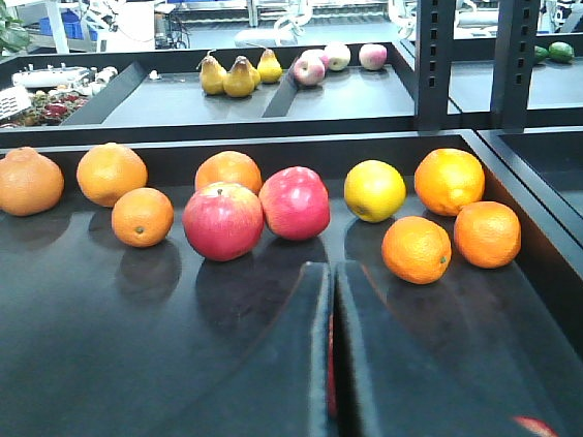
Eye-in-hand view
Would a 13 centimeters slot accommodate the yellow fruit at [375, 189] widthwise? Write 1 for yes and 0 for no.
1

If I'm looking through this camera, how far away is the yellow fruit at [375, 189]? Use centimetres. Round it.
Around 67 centimeters

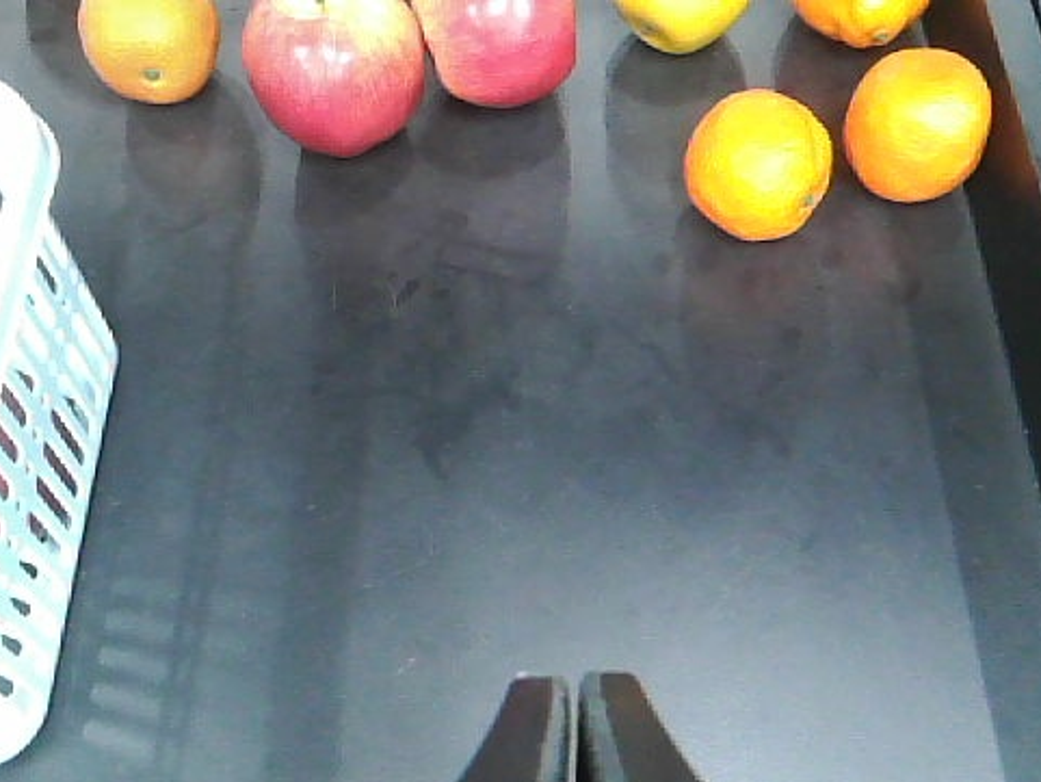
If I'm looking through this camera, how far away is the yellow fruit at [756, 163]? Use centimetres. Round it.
Around 54 centimeters

